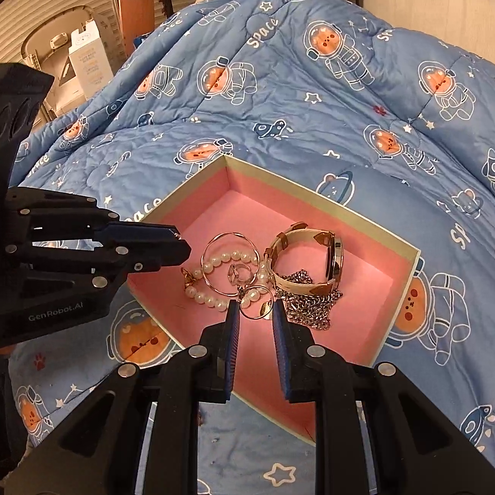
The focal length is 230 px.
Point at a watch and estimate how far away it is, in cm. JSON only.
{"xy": [298, 232], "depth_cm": 19.2}
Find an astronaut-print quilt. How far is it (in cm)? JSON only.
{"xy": [398, 124], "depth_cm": 28.2}
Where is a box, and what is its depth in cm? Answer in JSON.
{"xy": [230, 195], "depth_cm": 25.2}
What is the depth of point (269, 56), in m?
0.294
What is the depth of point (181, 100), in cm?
34.7
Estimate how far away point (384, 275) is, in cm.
18.4
